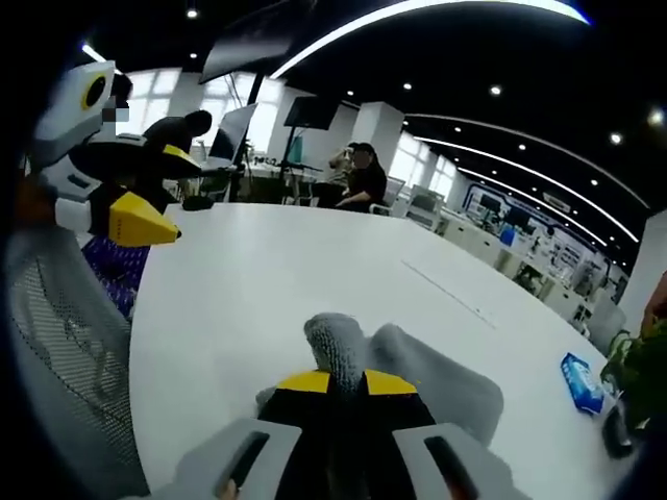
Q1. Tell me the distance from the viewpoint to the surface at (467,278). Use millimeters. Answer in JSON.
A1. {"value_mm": 601}

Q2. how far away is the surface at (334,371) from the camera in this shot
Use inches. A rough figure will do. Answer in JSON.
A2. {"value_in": 4}

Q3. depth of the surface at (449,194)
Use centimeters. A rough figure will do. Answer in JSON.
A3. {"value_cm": 548}

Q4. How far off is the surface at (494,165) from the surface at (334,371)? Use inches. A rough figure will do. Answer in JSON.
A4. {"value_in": 247}

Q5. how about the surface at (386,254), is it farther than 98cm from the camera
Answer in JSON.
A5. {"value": false}

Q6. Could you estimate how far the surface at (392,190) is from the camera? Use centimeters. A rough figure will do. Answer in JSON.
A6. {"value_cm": 202}

